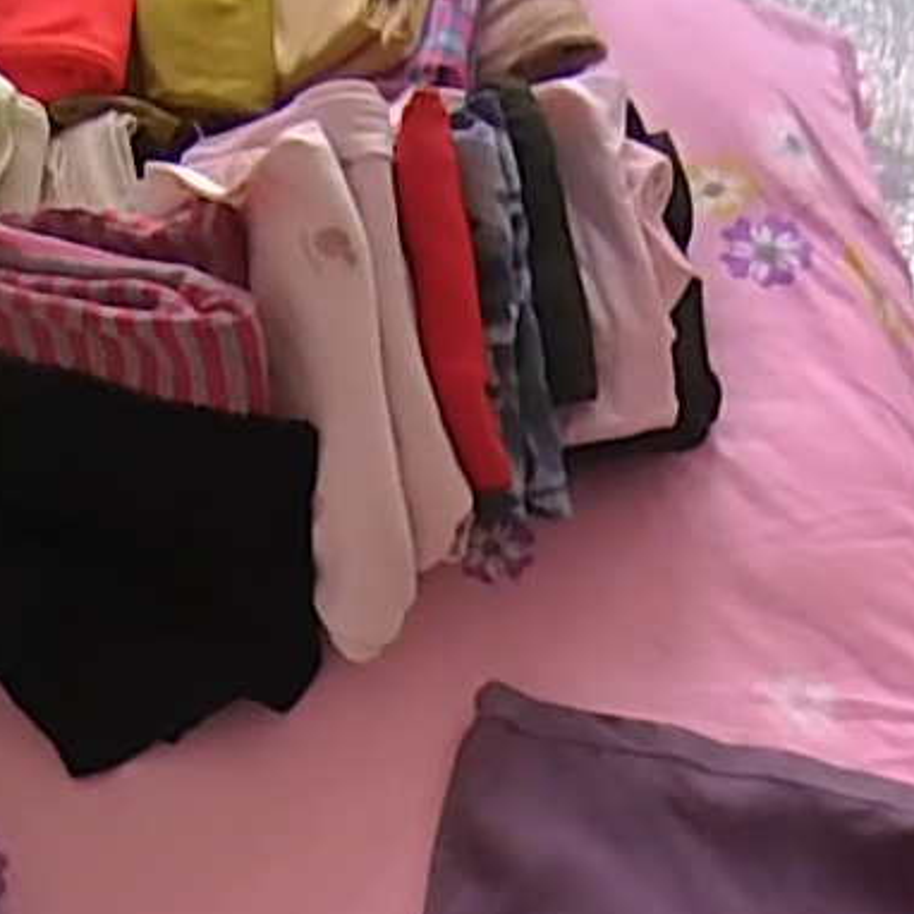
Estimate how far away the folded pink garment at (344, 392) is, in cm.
70.1
